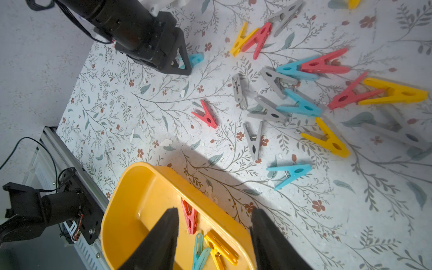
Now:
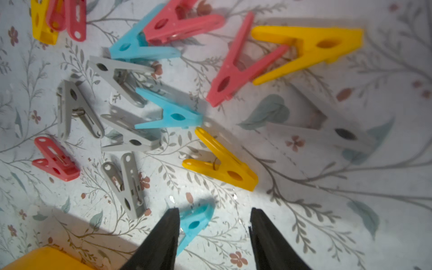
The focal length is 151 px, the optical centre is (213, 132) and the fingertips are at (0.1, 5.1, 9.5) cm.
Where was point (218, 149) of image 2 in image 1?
[329, 130]
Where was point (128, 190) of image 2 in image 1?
[258, 141]
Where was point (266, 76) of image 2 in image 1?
[368, 101]
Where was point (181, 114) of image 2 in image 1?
[310, 107]
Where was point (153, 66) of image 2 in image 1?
[297, 81]
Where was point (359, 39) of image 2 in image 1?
[425, 96]
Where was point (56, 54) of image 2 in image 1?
[232, 61]
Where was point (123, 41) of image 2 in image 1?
[288, 66]
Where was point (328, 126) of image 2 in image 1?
[402, 132]
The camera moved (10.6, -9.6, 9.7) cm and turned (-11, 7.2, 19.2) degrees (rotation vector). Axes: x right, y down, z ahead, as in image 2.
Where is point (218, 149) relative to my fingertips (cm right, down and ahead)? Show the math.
Same point in image 1: (329, 130)
Lens distortion: small
Corrected for the turn = (329, 130) rotated by (11, -7.2, -19.2) degrees = (294, 68)
Parallax in y = 68 − 149 = -81 px
Pixels from centre = 68 − 132 = -64 px
Depth = (focal length × move down − pixels from centre × move ahead) / parallax = (151 × (-9.6) − (-64) × 9.7) / (-81) = (-1449.6 − (-620.8)) / (-81) = -828.8 / (-81) = 10.2 cm
Right of the camera ≈ 0.3 cm
Down from the camera ≈ 1.0 cm
From the fingertips = (right, down, depth) − fingertips = (0.3, 1.0, 10.2) − (0.1, 5.1, 9.5) = (0.2, -4.1, 0.7) cm
If I closed now, would that point be between the fingertips? no
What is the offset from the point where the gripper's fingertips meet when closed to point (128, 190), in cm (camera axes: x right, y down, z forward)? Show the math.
Same point in image 1: (258, 141)
Lens distortion: small
Corrected for the turn = (258, 141) rotated by (11, -7.2, -19.2) degrees = (234, 100)
Parallax in x = 234 − 128 = 106 px
Pixels from centre = 234 − 213 = 21 px
Depth = (focal length × move right − pixels from centre × move ahead) / parallax = (151 × 10.6 − 21 × 9.7) / 106 = (1600.6 − 203.7) / 106 = 1396.9 / 106 = 13.2 cm
Right of the camera ≈ -7.4 cm
Down from the camera ≈ 4.7 cm
From the fingertips = (right, down, depth) − fingertips = (-7.4, 4.7, 13.2) − (0.1, 5.1, 9.5) = (-7.5, -0.4, 3.7) cm
If I closed now, would that point be between the fingertips? no
